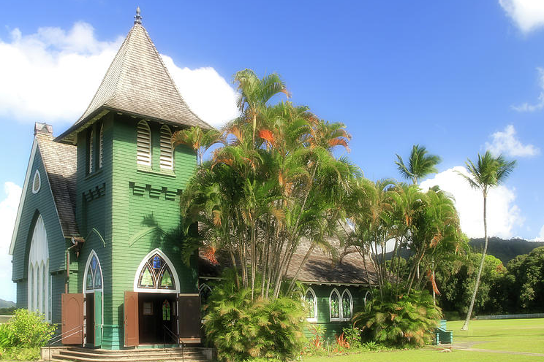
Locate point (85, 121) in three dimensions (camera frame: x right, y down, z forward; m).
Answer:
(-6.76, -2.16, 20.57)

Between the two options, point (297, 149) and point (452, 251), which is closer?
point (297, 149)

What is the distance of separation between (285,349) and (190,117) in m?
9.33

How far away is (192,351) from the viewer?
63.3ft

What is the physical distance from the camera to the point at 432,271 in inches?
993

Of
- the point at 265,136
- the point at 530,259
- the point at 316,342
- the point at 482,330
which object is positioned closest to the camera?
the point at 265,136

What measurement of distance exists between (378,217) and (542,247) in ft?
147

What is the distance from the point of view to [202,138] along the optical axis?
18.9 metres

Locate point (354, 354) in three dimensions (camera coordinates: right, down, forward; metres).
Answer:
(3.11, 6.50, 21.30)

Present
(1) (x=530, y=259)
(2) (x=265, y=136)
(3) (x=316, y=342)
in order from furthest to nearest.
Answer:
(1) (x=530, y=259) → (3) (x=316, y=342) → (2) (x=265, y=136)

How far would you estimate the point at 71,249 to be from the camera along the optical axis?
20715 mm

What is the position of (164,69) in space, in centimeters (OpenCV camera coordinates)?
(-438, -453, 2303)

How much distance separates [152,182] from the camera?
65.9ft

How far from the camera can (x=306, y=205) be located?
64.5 feet

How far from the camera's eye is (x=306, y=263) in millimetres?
25546

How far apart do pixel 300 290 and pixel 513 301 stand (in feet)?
153

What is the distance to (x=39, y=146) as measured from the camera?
24.7m

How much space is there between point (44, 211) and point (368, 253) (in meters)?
13.7

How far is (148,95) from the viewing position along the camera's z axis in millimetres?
21264

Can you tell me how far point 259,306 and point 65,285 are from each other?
25.1 feet

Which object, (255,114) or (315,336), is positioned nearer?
(255,114)

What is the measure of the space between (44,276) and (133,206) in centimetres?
650

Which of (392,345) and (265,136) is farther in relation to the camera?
(392,345)
